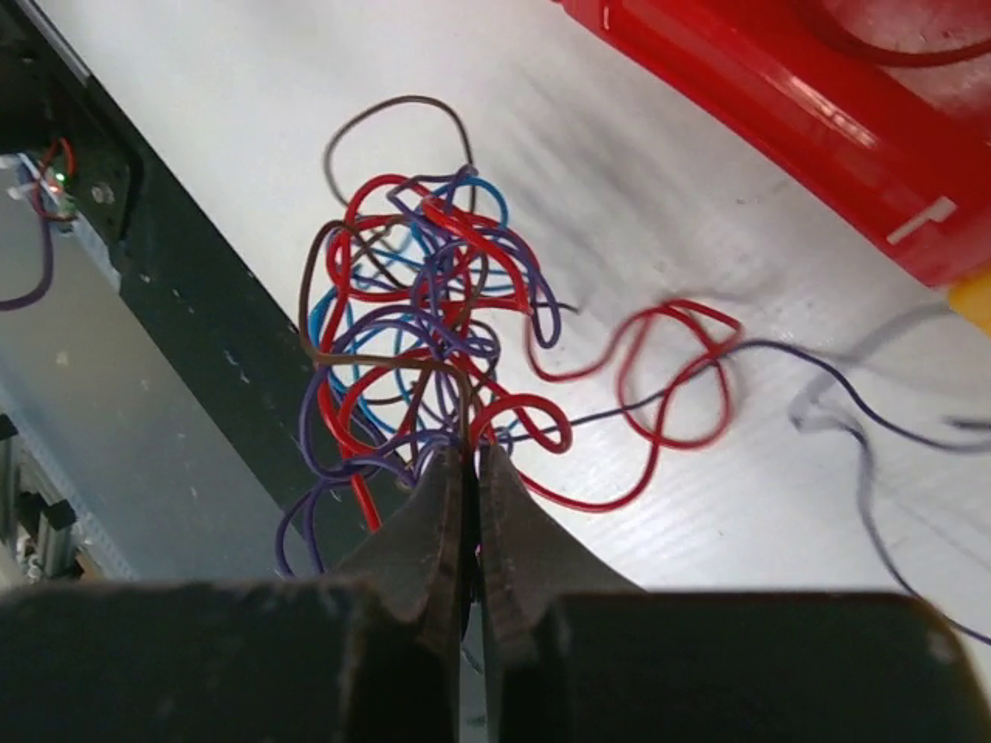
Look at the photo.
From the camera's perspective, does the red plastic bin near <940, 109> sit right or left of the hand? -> Right
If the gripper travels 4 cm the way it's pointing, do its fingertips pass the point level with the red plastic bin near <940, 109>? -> No
